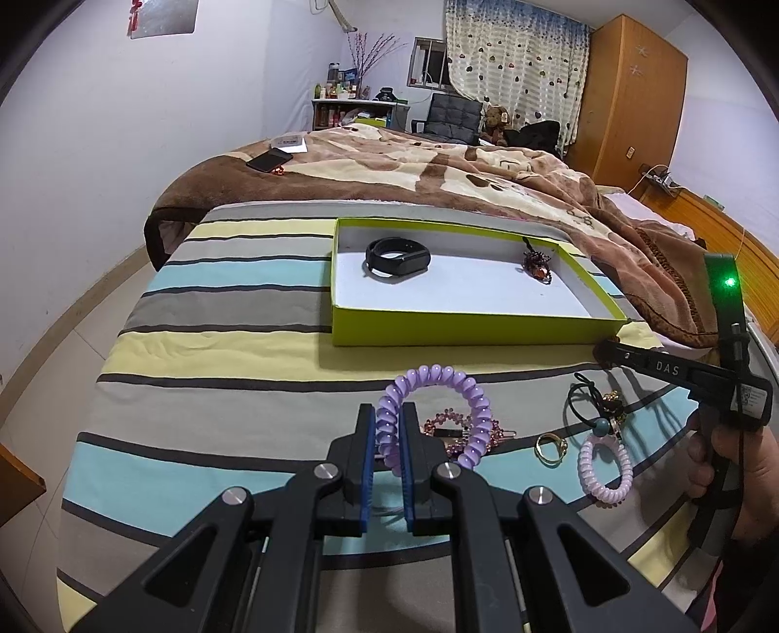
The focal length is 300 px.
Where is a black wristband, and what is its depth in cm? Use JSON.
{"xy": [415, 258], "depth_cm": 26.9}
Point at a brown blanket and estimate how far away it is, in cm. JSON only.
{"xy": [344, 165], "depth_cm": 75.3}
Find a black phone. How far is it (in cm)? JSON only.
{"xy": [274, 157], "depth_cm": 72.9}
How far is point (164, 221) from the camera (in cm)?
63.1
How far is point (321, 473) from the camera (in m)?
0.072
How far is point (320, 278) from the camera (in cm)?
26.0
